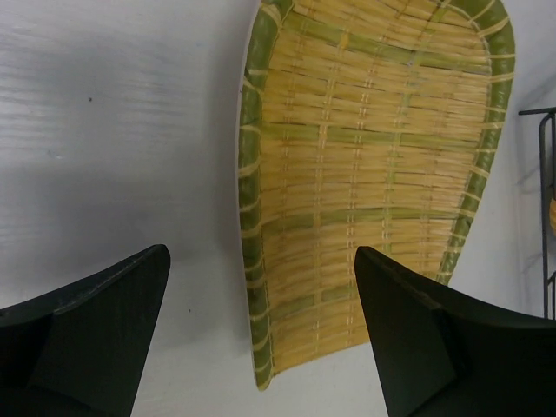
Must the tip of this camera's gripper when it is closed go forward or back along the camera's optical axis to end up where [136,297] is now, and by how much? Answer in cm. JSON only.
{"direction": "back", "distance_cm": 3.4}

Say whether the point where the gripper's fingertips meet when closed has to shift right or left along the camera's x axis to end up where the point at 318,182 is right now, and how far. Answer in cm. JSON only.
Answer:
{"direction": "right", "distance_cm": 2.8}

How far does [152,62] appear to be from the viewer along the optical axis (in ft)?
0.442

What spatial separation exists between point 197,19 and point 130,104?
0.044m

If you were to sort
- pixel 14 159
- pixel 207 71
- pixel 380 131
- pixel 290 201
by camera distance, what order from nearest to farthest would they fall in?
pixel 14 159 → pixel 207 71 → pixel 290 201 → pixel 380 131

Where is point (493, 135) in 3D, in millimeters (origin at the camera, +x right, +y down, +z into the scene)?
(129, -46, 198)

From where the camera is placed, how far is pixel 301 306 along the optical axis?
178 millimetres

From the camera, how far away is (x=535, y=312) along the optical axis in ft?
1.229

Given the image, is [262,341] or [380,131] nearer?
[262,341]

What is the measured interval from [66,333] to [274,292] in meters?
0.098

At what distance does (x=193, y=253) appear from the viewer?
0.545 feet

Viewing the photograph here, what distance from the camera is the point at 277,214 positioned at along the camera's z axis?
160 mm

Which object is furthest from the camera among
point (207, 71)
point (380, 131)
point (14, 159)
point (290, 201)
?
point (380, 131)

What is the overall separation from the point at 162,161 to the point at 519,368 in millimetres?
137

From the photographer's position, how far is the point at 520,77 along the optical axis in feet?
0.816

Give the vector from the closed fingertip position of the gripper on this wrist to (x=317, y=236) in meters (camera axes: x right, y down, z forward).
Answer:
(0.029, -0.005, 0.033)

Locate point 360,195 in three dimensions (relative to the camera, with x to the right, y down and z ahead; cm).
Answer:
(4.9, -1.1, 19.5)

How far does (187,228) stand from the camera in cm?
16.1

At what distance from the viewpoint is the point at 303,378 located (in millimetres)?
230

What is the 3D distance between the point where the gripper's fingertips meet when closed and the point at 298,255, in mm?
31

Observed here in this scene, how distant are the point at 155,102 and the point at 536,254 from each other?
15.05 inches

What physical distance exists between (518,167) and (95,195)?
31.3 centimetres

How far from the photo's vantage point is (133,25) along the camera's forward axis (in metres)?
0.128

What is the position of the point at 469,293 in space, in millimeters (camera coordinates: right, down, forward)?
(175, 71, 301)

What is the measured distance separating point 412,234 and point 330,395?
0.442ft

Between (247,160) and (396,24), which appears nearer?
(247,160)
